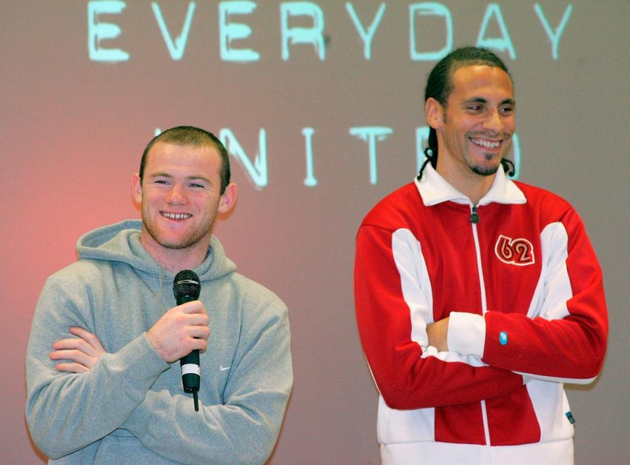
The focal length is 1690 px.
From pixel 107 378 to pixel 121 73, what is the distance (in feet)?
9.01

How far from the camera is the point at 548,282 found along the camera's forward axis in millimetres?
4820

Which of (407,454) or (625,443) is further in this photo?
(625,443)

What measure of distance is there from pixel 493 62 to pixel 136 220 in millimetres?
1215

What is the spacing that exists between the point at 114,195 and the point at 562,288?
7.82ft

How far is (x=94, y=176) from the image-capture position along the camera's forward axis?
6566mm

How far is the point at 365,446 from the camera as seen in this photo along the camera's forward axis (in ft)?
21.4

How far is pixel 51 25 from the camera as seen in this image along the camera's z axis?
260 inches

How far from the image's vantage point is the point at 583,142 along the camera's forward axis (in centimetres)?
693

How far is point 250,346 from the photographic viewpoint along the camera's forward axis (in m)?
4.71

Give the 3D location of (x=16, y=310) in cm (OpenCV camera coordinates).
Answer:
(-113, 30, 639)

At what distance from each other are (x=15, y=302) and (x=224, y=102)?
1128mm

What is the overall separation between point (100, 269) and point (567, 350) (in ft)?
4.27

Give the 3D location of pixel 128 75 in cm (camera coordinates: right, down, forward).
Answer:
(-73, -62, 662)

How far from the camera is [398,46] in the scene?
6.85 metres

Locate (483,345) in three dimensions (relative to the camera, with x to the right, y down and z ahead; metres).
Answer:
(0.44, 0.30, 4.42)

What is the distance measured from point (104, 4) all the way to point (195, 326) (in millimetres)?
2799

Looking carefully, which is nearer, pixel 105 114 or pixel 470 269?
pixel 470 269

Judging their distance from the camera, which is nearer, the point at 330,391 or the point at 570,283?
the point at 570,283

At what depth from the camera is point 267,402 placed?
4.50m

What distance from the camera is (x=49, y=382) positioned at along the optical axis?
165 inches
